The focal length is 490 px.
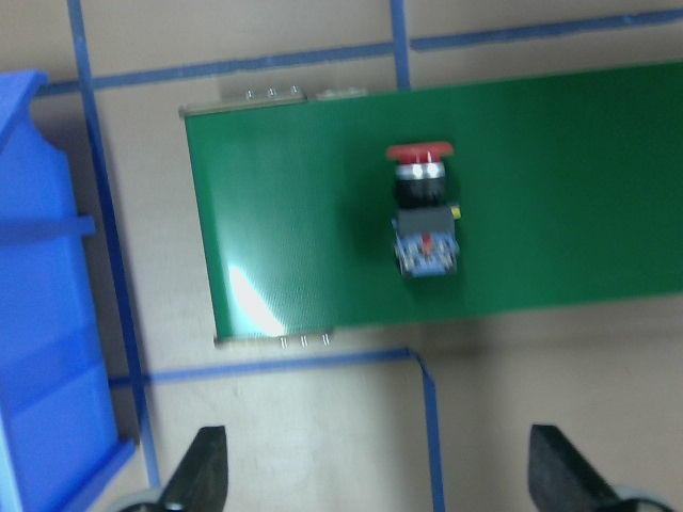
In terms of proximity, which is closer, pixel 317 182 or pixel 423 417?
pixel 317 182

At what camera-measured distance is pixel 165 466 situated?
49.7 cm

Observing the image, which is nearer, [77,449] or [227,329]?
[227,329]

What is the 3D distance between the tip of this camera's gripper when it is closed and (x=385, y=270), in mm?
204

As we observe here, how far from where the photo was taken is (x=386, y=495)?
0.50 metres

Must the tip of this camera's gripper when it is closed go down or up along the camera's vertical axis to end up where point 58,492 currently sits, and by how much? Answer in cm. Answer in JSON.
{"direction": "down", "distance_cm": 11.7}

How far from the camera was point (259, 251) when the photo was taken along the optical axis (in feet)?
1.19

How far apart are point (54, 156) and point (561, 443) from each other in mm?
409

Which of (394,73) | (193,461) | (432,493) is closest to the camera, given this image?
(193,461)

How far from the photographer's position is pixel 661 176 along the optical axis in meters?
0.36

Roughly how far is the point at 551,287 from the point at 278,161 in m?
0.22

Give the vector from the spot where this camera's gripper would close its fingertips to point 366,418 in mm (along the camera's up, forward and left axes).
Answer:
(-100, 323, -9)

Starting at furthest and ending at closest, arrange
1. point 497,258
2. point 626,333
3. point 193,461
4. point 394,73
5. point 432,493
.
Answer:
point 432,493, point 626,333, point 394,73, point 497,258, point 193,461

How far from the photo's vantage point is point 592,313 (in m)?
0.46

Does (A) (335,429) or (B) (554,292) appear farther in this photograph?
(A) (335,429)

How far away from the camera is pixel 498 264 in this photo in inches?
14.03

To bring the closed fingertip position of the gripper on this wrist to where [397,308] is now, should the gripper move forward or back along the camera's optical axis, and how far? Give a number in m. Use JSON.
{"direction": "forward", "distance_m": 0.201}

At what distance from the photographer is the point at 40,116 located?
423 mm

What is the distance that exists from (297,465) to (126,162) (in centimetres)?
33.1

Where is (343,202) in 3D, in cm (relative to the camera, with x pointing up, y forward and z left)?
(4.1, 35.9, 0.1)

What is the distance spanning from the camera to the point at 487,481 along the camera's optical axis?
49.3 centimetres

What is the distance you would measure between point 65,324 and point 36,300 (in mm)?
42

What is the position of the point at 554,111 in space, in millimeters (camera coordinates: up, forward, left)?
(105, 353, -150)

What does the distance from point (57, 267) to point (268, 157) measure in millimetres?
189

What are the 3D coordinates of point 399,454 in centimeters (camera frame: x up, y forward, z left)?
(-19.5, 48.9, -5.5)

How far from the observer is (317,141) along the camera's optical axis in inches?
14.09

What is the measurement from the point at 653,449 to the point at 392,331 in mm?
289
